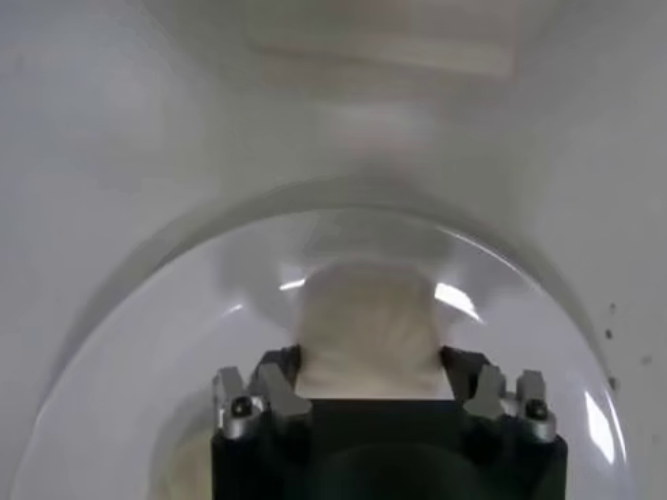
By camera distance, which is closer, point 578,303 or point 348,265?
point 348,265

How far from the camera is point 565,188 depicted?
27.7 centimetres

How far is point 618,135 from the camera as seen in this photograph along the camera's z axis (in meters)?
0.283

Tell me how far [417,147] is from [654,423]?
0.227 metres

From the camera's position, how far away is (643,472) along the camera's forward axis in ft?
0.877

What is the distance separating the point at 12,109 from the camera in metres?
0.250

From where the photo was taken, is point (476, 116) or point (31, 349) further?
point (476, 116)

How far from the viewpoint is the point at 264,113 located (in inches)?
10.34

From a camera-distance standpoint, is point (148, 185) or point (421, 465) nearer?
point (421, 465)

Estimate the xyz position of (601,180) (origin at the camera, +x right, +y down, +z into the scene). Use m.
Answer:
(0.171, -0.045, 0.280)

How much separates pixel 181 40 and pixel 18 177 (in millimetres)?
116

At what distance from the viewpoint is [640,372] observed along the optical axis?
0.272 metres

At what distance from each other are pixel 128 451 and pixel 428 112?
24.9 centimetres

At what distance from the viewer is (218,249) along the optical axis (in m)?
0.230

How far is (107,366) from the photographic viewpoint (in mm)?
221

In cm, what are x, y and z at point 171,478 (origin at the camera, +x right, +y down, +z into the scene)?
(-8.1, 11.5, 22.8)

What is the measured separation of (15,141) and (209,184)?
0.341 feet
